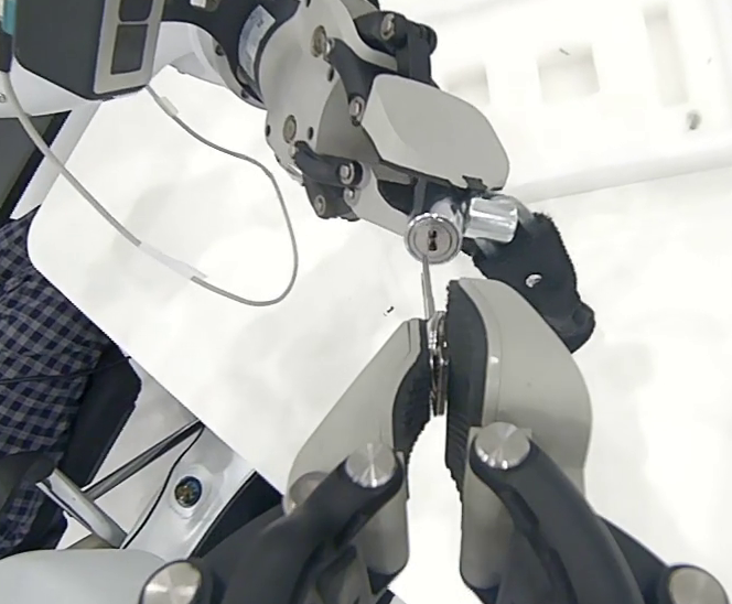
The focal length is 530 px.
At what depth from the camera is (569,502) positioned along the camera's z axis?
0.071 metres

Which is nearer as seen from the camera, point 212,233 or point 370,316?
point 370,316

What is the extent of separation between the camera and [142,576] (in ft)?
1.587

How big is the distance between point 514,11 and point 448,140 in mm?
374

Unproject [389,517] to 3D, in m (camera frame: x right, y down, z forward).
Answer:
(0.003, 0.034, 0.083)

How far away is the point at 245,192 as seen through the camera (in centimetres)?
60.5

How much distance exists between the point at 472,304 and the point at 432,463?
40.3cm

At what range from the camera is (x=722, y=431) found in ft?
1.254

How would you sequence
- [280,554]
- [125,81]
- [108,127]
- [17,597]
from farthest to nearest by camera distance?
[108,127]
[17,597]
[125,81]
[280,554]

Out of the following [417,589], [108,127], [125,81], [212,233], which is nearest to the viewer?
[125,81]

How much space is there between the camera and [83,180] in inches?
27.61

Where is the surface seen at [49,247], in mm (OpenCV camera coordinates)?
(-384, -66, 703)

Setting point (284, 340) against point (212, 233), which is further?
point (212, 233)

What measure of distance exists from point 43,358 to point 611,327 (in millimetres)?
710

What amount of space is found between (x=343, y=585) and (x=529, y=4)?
20.62 inches

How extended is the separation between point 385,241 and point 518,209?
35.0 centimetres

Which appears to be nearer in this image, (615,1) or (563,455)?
(563,455)

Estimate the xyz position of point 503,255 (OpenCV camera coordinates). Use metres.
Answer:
(0.051, -0.018, 0.194)

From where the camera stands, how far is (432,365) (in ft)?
0.375

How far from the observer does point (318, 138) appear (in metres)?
0.225

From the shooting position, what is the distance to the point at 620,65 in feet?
1.418

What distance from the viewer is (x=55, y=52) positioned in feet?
0.614

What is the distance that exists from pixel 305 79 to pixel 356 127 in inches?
1.38
